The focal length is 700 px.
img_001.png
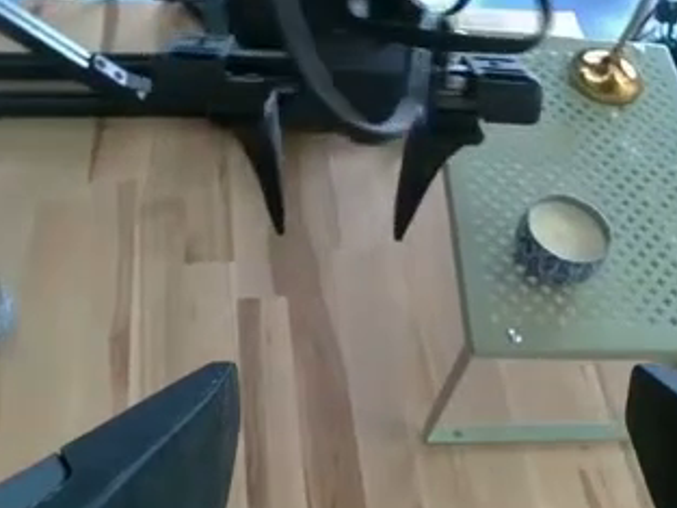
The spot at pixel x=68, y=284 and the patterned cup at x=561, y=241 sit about 41.5cm from each other.
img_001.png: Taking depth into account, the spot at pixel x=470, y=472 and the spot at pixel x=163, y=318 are 28.7cm apart.
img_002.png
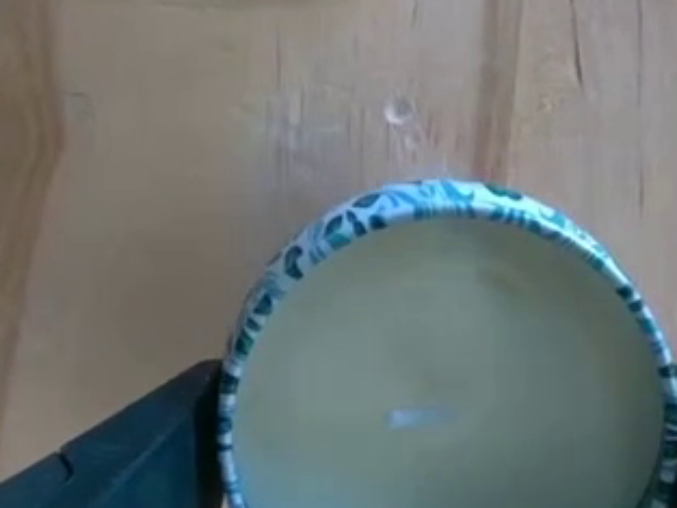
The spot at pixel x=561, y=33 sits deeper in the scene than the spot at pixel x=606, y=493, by 2.6cm.
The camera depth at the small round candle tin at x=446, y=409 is 9.3cm.
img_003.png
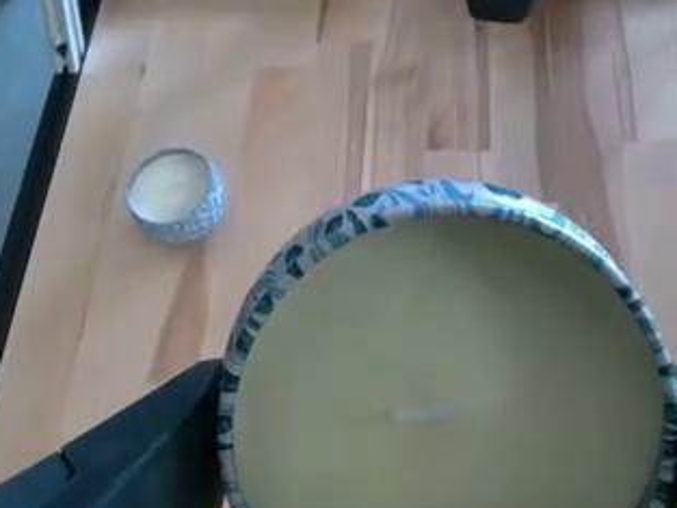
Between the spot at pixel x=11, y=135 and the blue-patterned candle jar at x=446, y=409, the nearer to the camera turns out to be the blue-patterned candle jar at x=446, y=409.
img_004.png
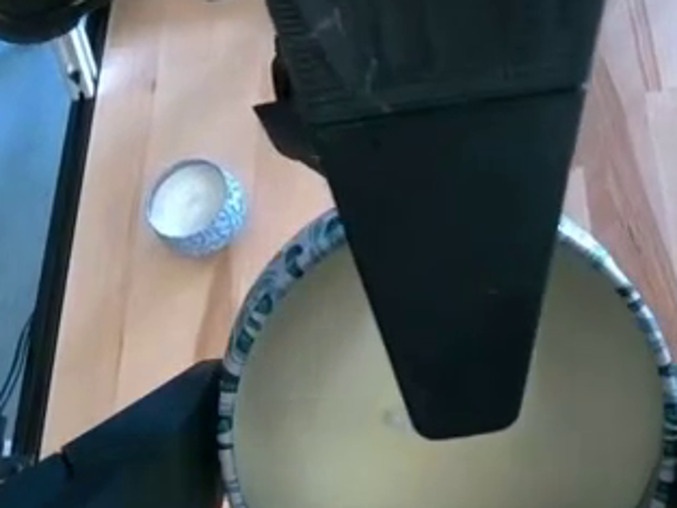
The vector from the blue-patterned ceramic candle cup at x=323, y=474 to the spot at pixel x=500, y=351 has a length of 3.2cm.
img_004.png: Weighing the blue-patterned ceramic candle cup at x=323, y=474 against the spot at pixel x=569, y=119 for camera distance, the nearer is the spot at pixel x=569, y=119.
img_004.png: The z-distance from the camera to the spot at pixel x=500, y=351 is 8.0cm.
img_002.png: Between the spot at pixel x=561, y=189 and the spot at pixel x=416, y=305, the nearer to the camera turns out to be the spot at pixel x=416, y=305.
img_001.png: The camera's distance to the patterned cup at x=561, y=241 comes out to 46.5cm.
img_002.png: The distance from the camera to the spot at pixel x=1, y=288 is 12.6cm.
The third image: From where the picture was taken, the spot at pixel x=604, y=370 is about 8.7cm away.
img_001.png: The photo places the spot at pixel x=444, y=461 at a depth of 55.9cm.
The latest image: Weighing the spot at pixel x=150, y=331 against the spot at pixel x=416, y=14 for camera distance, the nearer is the spot at pixel x=416, y=14.
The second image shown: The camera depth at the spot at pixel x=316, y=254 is 8.6cm.
